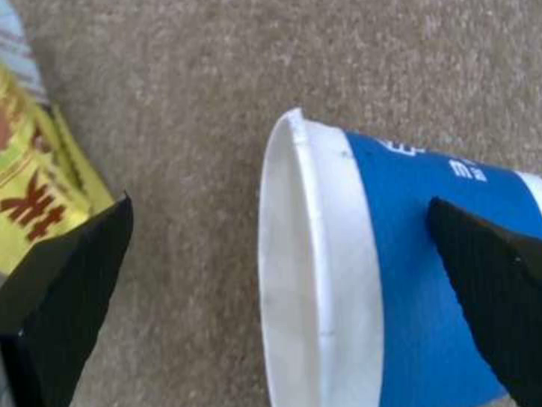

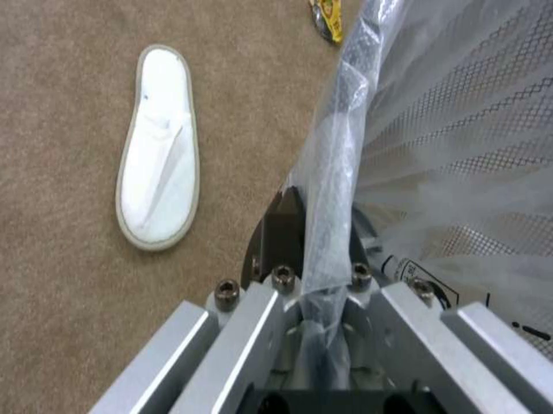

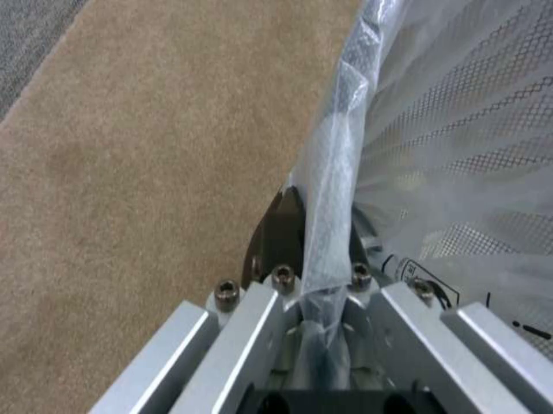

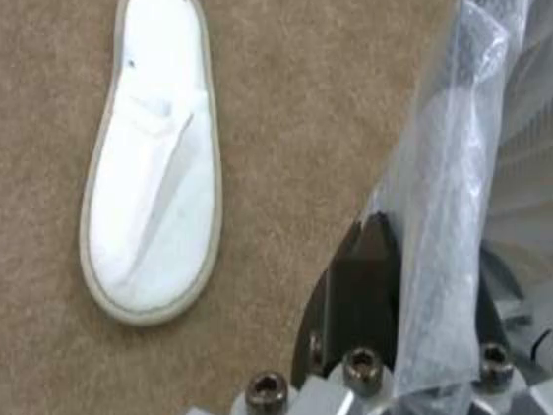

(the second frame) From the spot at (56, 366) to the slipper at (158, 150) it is 233 millimetres.
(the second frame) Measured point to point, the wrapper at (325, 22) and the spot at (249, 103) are 252 millimetres apart.
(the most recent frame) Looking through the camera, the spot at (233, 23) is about 523 millimetres away.
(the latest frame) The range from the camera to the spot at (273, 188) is 465 millimetres.
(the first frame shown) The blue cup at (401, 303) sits 112 millimetres from the camera.
